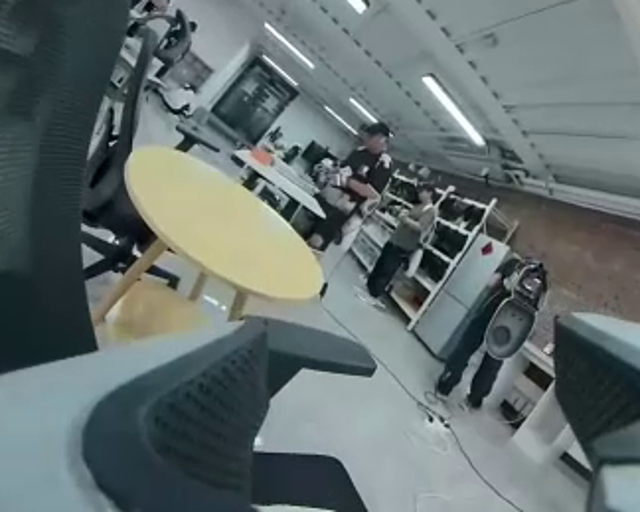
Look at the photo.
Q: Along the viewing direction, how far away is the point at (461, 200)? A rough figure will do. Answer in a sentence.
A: The camera sees the point at (461, 200) at a depth of 376 centimeters.
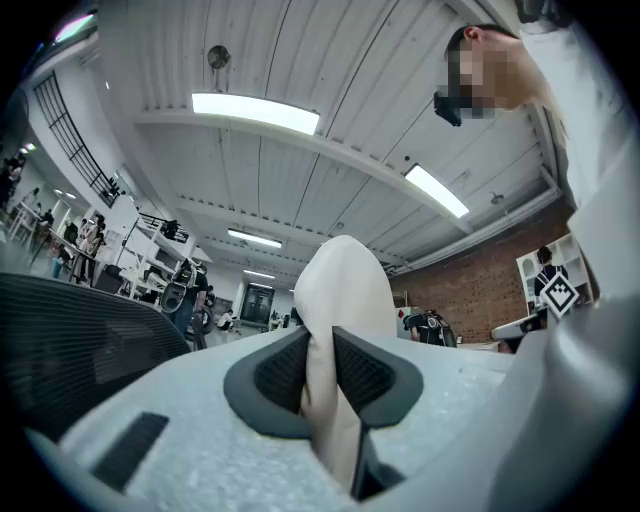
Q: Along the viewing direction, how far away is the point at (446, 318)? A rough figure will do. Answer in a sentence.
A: The camera sees the point at (446, 318) at a depth of 238 centimeters.
